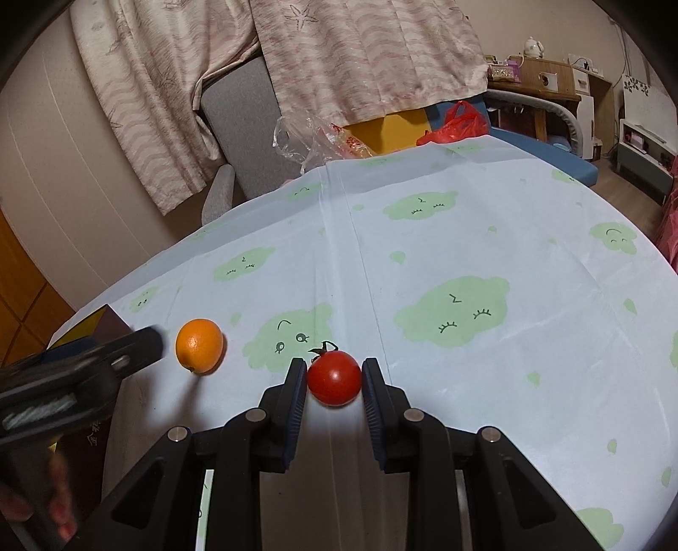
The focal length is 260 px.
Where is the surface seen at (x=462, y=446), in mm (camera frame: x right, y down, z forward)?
(40, 46, 63)

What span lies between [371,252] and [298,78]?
0.82 meters

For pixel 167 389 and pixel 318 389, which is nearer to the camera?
pixel 318 389

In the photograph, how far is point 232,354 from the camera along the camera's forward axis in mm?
172

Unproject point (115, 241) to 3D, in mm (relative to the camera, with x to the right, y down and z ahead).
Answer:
(-1148, -290, 992)

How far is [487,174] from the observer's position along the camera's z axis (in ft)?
0.74

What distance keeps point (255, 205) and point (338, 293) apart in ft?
0.82

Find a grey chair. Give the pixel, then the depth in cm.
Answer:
[242,119], 69.5 cm

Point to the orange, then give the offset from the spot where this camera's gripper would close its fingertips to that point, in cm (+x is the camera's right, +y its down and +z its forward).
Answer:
(199,346), offset (-9.1, -0.3, 2.7)

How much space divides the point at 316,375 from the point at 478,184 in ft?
0.79

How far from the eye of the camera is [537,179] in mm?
198

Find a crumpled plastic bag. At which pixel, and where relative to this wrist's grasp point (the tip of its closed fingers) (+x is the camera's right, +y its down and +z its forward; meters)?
(314, 140), offset (-0.047, -0.409, 0.412)

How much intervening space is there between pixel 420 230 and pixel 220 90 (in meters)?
0.92

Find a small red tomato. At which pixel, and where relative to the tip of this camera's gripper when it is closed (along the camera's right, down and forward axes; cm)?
[335, 377], offset (0.0, -0.1, -2.0)

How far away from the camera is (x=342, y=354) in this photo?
0.391 ft

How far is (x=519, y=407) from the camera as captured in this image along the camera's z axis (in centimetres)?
9.0

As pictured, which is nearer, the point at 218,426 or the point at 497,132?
the point at 218,426

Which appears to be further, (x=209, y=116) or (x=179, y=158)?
(x=179, y=158)

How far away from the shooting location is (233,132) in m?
0.71

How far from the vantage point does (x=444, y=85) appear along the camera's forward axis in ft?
2.37

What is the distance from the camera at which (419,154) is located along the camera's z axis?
1.003ft
